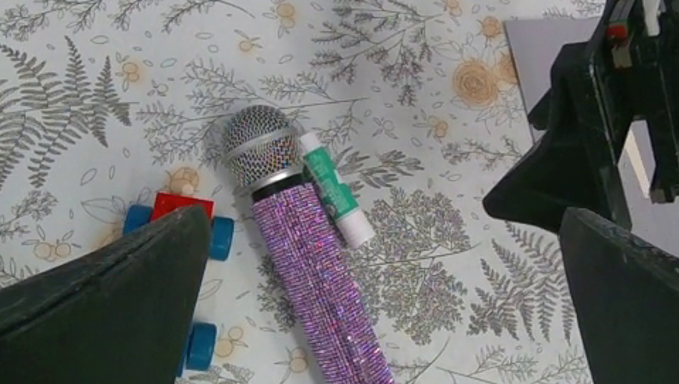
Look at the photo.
The camera sees the spot at column 115, row 295 at a depth of 10 cm.
Between the spot at column 499, row 303 and the spot at column 309, row 312, the one lying at greater depth is the spot at column 499, row 303.
distance from the spot at column 115, row 295 to the spot at column 675, row 303 is roughly 9 cm
Out of the spot at column 654, row 230 and the spot at column 311, row 325, closest to the camera is the spot at column 311, row 325.
Looking at the spot at column 675, row 303 and the spot at column 292, row 187, what sits nearer the lens is the spot at column 675, row 303.
Measured point to point, the spot at column 654, row 230 and the spot at column 309, row 312 are 30 cm apart.
